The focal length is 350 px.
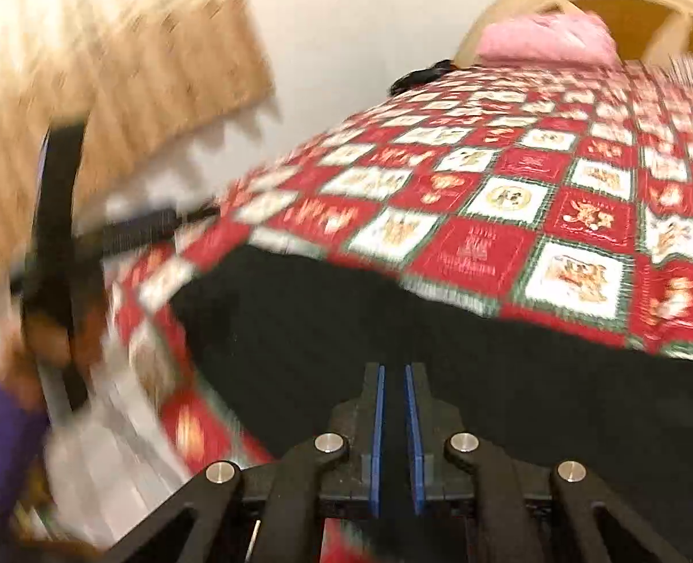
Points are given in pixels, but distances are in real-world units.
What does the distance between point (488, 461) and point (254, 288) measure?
0.281m

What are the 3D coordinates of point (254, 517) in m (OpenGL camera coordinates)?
(-0.023, -0.054, -0.066)

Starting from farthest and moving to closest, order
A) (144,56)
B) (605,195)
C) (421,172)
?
(144,56), (421,172), (605,195)

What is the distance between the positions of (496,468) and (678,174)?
1.580 ft

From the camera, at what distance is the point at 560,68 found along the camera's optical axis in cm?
95.0

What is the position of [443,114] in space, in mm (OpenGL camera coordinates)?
(205, 372, -696)

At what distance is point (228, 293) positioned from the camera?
0.330 metres

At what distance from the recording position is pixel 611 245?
9.52 inches

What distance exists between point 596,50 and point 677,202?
44.16 inches

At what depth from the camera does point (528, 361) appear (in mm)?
184

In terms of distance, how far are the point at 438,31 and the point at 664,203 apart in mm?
1871

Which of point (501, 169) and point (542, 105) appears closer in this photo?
point (501, 169)

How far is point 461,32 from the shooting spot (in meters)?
1.489

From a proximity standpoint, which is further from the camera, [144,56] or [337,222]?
[144,56]

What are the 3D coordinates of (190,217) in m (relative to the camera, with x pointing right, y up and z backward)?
(-0.114, 0.045, -0.235)

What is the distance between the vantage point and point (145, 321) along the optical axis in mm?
381

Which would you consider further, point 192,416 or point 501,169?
point 501,169

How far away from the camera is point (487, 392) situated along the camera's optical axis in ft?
0.589

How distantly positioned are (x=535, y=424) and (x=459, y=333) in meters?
0.081

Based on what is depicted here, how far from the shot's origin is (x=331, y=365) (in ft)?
0.760

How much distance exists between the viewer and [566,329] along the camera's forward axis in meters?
0.199

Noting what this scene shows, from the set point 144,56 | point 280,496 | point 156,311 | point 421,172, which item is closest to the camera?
point 280,496

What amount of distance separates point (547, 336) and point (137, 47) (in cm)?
151.7
